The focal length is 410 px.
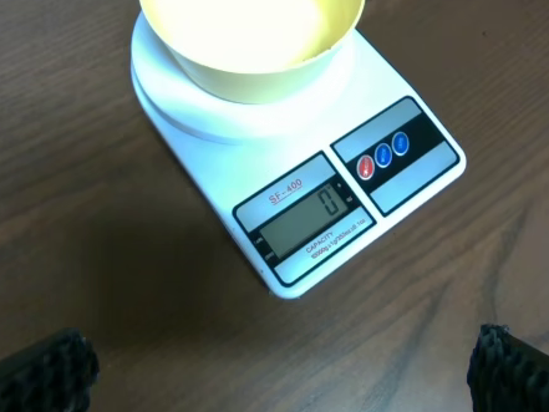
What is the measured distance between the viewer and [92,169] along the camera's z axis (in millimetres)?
263

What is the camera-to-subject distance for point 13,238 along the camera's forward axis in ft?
0.807

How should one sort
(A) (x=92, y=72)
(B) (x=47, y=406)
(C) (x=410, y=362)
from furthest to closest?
(A) (x=92, y=72) > (C) (x=410, y=362) > (B) (x=47, y=406)

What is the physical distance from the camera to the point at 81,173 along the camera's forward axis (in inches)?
10.32

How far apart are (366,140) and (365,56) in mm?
63

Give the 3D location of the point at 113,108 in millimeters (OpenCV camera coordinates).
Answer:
(-110, -66, 280)

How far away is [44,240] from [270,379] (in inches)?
6.21

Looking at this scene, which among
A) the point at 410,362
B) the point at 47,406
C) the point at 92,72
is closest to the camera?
the point at 47,406

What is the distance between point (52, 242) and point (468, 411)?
25.9 cm

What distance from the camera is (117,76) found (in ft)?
0.951

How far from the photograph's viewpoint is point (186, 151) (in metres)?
0.245

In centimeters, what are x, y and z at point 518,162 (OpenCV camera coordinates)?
(16.8, -3.0, 27.3)

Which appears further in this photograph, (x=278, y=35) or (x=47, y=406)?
(x=278, y=35)

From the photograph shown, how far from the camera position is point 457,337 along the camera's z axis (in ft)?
0.757

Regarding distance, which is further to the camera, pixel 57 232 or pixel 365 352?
pixel 57 232

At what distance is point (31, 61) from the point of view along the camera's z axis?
0.293 meters

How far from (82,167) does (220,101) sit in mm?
102

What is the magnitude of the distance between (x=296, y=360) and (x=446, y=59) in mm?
243

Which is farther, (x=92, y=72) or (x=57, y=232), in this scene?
(x=92, y=72)

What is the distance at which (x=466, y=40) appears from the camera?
309 mm

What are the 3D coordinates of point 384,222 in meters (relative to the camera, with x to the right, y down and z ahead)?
(0.065, 0.010, 0.239)

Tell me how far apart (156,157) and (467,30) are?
256mm

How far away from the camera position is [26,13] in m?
0.309
